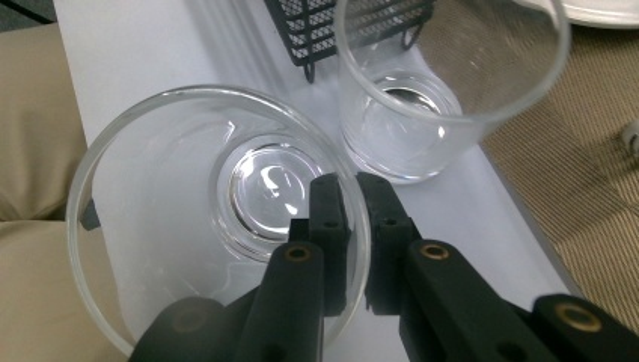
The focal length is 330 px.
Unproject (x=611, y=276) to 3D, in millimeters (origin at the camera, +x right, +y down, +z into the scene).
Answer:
(142, 47, 158)

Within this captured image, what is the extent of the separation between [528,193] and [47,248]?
1.220ft

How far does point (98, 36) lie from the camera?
0.699 feet

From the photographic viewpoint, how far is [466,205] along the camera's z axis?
17.1 cm

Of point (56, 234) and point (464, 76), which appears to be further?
point (56, 234)

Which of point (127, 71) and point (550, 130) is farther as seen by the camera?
point (127, 71)

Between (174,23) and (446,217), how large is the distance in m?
0.207

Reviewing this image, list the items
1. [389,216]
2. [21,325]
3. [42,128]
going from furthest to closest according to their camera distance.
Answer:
1. [42,128]
2. [21,325]
3. [389,216]

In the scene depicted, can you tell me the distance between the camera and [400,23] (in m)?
0.169

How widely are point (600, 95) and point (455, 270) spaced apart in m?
0.193

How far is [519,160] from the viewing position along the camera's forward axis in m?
0.177

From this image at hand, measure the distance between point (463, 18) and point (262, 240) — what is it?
182 millimetres

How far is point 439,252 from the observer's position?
72 millimetres

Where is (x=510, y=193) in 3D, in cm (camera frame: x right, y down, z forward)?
(10.1, 0.7, 17.2)

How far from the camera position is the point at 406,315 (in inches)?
2.94

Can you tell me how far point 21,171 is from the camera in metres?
0.295

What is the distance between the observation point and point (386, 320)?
0.157m
